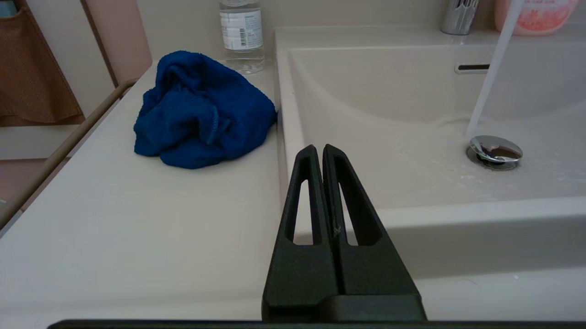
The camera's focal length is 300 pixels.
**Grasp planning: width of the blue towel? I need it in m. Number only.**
0.139

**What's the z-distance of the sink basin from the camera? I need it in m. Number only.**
0.451

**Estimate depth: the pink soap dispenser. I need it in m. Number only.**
0.468

